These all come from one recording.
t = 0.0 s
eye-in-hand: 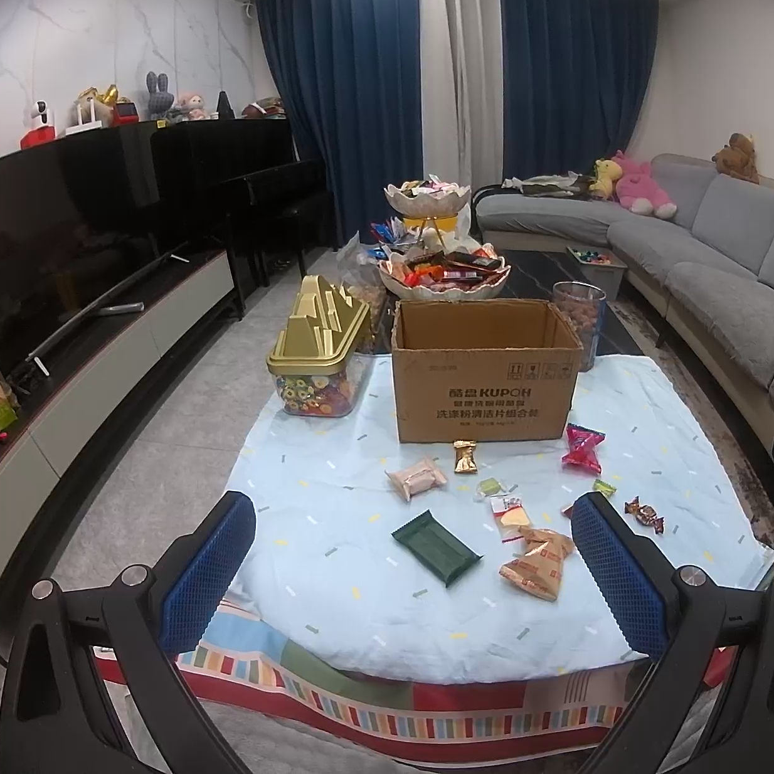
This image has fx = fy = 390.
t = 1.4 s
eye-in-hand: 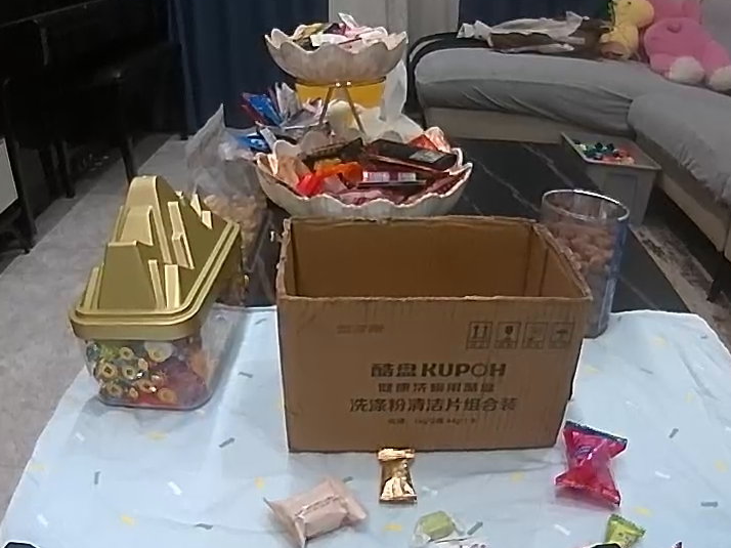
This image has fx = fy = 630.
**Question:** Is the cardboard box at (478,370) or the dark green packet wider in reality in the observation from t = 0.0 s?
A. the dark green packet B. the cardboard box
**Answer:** B

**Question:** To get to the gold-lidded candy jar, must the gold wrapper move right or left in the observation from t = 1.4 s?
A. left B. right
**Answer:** A

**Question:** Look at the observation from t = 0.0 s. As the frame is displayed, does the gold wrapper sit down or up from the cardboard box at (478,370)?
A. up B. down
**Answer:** B

